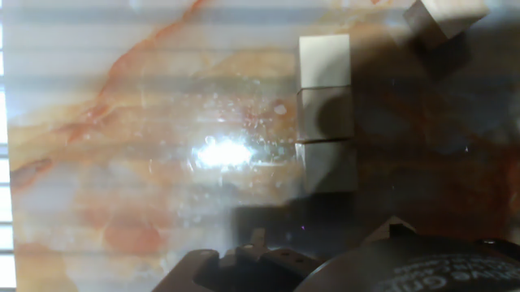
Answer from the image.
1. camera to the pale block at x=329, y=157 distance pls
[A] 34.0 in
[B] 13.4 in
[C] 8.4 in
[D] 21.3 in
C
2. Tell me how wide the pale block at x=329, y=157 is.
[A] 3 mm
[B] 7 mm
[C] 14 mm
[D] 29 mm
D
